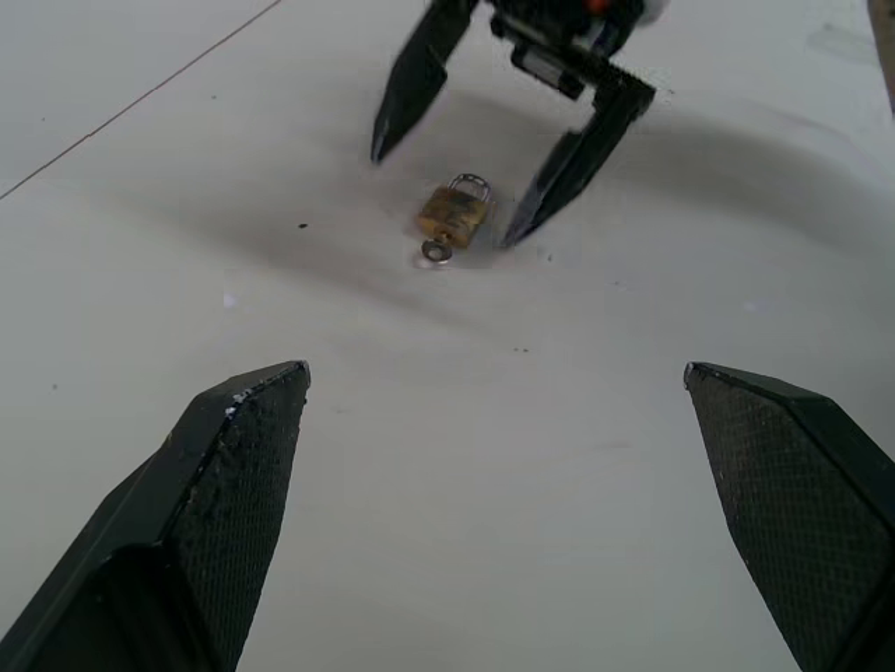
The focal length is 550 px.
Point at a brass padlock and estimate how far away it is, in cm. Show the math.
Pixel: (455, 213)
Opposite edges: (428, 200), (474, 232)
Apparent size = sqrt((474 - 428)^2 + (232 - 200)^2) = 56 px
Actual size: about 2.4 cm
Distance from the camera = focal length * actual size / apparent size = 550 * 2.4 / 56 = 23.6 cm
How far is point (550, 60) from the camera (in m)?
0.217
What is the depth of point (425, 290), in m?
0.211
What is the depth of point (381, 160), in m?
0.233
